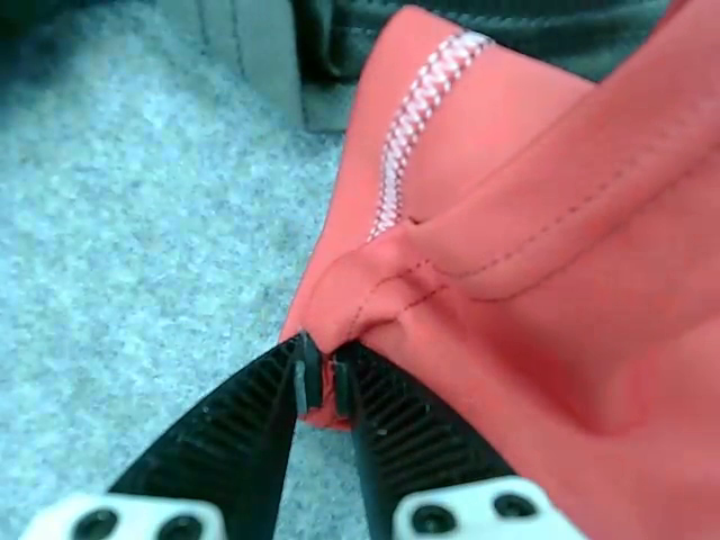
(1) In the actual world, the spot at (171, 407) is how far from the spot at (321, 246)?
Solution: 5.3 centimeters
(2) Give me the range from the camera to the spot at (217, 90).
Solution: Depth: 10.9 centimeters.
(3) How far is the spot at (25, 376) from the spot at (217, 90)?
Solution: Around 7.9 centimeters.
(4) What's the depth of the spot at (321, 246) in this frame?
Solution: I'd estimate 11.4 centimeters.
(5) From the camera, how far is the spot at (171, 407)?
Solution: Looks like 12.2 centimeters.
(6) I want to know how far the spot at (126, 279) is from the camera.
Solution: Looks like 11.6 centimeters.
